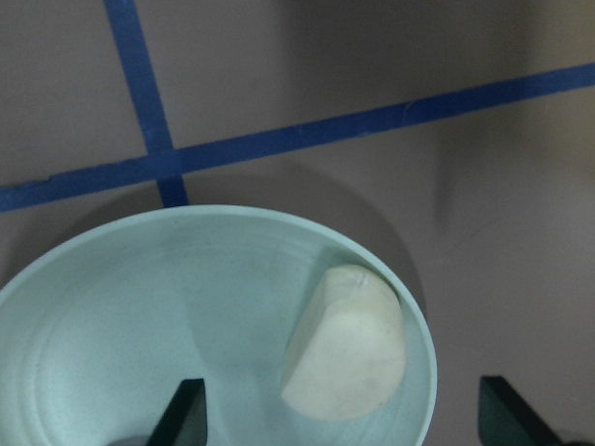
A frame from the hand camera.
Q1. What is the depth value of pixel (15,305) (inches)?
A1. 6.4 in.

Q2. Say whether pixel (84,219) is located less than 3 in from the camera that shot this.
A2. Nope.

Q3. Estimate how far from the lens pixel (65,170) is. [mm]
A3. 167 mm.

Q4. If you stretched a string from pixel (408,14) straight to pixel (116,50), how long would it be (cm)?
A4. 10.8 cm.

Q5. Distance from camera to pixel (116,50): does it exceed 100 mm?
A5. Yep.

